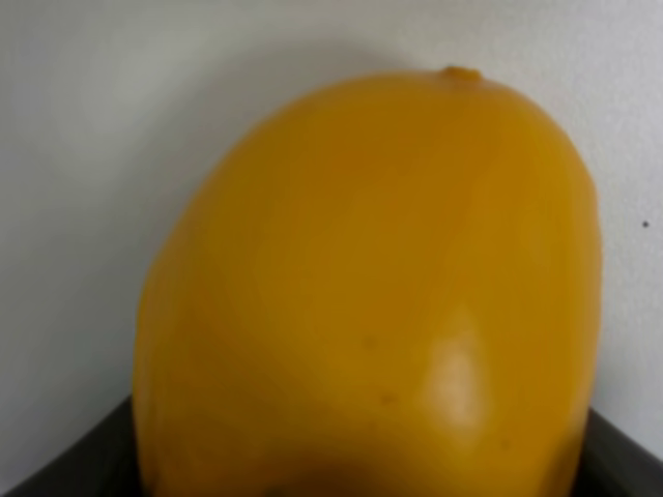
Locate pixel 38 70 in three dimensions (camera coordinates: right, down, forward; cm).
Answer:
(-4.7, -2.9, 10.2)

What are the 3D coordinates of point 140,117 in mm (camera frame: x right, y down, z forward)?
(-31, -22, 104)

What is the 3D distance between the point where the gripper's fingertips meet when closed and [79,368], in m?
0.053

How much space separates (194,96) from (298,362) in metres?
0.054

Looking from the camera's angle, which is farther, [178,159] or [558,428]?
[178,159]

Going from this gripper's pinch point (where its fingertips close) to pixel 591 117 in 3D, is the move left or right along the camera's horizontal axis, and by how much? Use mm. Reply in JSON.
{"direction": "right", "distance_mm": 37}

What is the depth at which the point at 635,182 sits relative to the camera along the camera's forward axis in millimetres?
104

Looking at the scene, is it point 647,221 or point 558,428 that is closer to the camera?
point 558,428

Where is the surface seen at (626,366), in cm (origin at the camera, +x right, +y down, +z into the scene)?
(5.4, 2.1, 11.5)

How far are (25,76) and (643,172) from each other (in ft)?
0.334

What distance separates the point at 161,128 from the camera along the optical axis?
4.10 inches

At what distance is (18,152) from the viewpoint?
107mm

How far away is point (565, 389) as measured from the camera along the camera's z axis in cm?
8.1

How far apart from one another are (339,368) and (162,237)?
0.179 ft

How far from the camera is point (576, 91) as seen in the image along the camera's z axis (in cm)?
9.9

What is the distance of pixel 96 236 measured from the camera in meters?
0.111

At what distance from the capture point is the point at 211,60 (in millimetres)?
100

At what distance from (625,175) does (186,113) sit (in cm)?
7.3

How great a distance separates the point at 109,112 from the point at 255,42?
1.06 inches

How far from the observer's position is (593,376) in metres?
0.113

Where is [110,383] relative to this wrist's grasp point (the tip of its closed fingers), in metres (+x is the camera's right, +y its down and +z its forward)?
(-0.046, -0.006, 0.001)

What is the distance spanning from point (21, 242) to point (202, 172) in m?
0.036

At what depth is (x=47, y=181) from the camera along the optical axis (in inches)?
4.25
